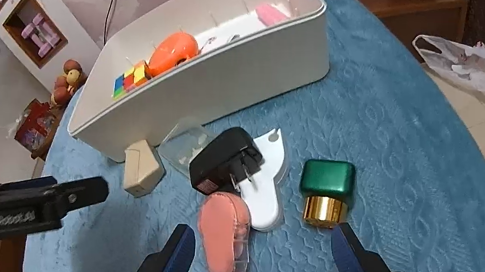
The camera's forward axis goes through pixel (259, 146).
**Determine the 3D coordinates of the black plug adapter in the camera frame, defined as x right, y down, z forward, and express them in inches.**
(-1.1, 0.1, 7.5)

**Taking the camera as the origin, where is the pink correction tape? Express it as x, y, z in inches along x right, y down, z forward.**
(-1.1, 2.2, 7.1)

